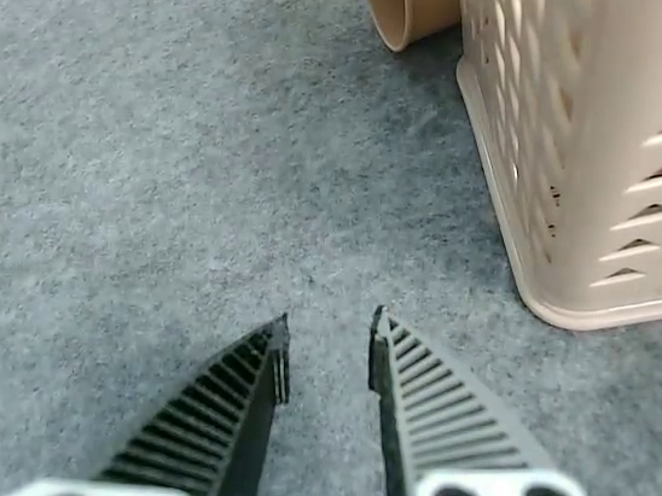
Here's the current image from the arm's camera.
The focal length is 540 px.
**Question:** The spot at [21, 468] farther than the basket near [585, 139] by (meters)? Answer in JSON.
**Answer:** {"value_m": 0.089}

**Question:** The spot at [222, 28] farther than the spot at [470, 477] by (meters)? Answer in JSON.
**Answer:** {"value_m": 0.243}

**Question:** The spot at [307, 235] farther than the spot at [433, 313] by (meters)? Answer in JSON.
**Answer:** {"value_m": 0.030}

